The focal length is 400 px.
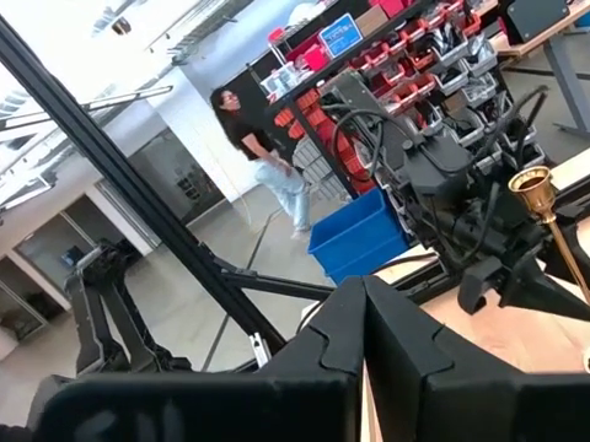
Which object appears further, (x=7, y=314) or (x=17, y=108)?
(x=7, y=314)

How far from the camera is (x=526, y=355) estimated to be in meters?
0.460

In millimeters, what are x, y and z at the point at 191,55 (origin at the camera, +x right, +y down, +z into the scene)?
(-1290, -2071, 5080)

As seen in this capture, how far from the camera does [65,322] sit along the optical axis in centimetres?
533.4

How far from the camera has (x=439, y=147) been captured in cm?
40.0

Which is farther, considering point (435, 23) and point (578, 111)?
point (578, 111)

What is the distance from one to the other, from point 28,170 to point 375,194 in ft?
15.043

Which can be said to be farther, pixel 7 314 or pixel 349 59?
pixel 7 314

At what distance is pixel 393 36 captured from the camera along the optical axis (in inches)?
79.15

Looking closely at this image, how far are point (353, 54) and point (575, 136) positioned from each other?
1472mm

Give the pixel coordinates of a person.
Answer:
(264,155)

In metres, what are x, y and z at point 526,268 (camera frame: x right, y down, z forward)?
(0.217, 0.044, 0.356)

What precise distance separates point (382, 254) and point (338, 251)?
0.866 feet

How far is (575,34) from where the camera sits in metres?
3.767

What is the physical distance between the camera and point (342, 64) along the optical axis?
2.096 metres

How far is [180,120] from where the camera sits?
5.274m

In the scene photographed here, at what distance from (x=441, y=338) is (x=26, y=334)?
6.514 metres

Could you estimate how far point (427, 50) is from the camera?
2.010m
